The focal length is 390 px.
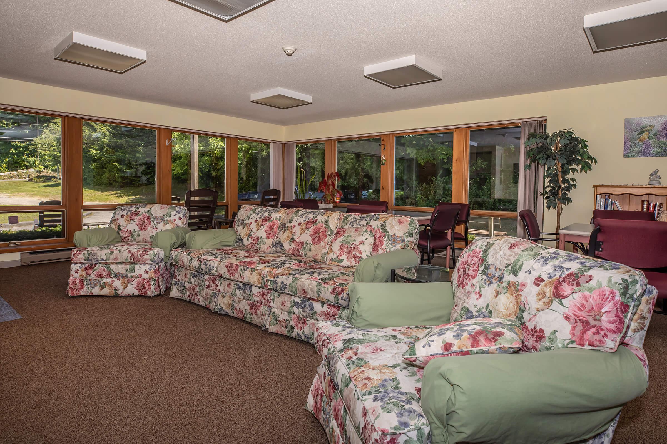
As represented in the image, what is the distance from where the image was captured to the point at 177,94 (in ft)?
18.7

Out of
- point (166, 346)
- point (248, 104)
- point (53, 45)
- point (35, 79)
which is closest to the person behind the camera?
point (166, 346)

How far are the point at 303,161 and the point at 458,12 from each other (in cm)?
586

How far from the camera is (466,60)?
4043 mm

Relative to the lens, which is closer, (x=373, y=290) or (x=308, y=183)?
(x=373, y=290)

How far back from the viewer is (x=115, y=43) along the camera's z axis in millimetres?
3686

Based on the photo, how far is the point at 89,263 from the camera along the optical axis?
392 centimetres

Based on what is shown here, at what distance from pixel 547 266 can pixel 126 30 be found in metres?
3.71

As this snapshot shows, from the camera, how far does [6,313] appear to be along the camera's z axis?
340 centimetres

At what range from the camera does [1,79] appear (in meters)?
4.93

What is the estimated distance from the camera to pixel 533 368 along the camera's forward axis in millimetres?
1106

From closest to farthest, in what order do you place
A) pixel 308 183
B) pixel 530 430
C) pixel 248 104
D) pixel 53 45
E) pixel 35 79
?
pixel 530 430, pixel 53 45, pixel 35 79, pixel 248 104, pixel 308 183

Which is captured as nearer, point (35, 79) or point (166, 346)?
point (166, 346)

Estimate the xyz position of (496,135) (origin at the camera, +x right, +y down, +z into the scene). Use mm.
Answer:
(2517, -1343, 6008)

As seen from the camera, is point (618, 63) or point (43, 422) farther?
point (618, 63)

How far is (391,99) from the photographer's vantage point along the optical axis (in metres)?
5.89

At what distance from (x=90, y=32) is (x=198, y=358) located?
3.01 m

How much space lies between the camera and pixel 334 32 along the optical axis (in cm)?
338

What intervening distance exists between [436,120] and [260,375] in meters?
5.23

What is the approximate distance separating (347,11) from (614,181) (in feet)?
13.5

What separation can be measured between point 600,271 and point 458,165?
5372 millimetres

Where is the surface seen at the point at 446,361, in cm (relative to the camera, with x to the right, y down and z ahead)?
(32, 40, 112)

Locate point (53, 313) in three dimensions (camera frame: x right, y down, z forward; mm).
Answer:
(-2457, 809, 3424)
